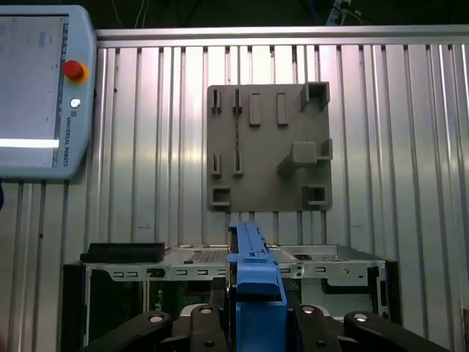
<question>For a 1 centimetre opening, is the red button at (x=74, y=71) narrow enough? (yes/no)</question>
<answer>No</answer>
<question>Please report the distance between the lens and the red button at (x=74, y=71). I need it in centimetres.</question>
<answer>45.8</answer>
